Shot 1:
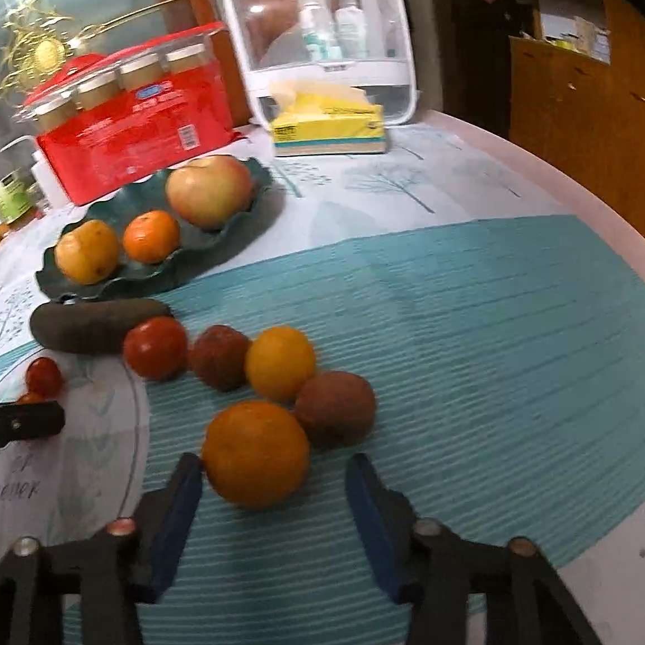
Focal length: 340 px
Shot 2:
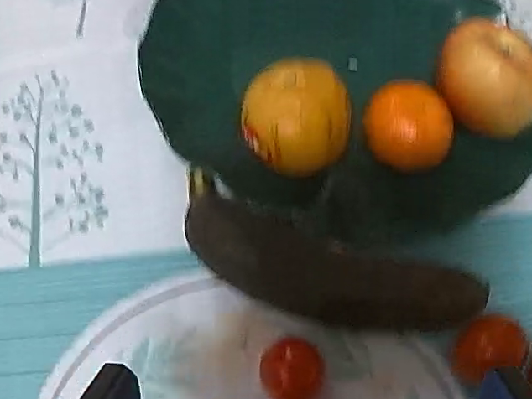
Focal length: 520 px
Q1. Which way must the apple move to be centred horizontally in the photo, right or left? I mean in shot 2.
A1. left

